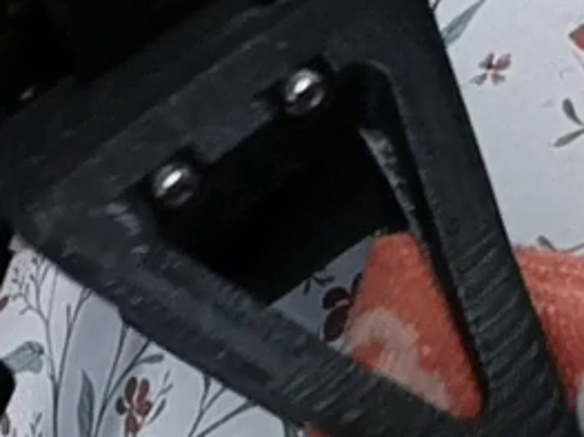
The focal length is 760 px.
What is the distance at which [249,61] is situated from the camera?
100 millimetres

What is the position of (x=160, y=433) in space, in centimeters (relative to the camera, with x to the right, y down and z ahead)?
(-3.6, 5.7, 19.7)

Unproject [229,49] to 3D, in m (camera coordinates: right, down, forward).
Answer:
(-0.009, -0.023, 0.101)

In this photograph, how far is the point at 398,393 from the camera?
93 mm

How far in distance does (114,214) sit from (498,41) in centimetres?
12.7

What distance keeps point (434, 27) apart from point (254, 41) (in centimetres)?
2.5

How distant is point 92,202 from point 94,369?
0.464 feet

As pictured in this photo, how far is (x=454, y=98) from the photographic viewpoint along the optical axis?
102 millimetres

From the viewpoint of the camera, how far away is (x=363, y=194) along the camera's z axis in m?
0.129

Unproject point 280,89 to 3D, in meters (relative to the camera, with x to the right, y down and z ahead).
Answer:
(-0.002, -0.017, 0.100)

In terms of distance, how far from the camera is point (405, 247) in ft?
0.353

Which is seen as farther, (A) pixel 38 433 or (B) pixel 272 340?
(A) pixel 38 433

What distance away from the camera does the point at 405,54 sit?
101mm

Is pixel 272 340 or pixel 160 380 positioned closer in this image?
pixel 272 340

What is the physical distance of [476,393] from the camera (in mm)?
95

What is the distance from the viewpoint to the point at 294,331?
0.095 metres

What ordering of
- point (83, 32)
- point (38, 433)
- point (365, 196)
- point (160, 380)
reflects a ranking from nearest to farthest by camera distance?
point (83, 32)
point (365, 196)
point (160, 380)
point (38, 433)

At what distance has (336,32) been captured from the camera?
0.101 meters

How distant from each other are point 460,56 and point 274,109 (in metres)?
0.108

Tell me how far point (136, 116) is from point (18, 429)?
0.575 feet

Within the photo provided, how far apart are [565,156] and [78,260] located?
11.2cm

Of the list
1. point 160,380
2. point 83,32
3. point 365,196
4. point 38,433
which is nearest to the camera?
point 83,32

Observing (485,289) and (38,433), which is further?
(38,433)
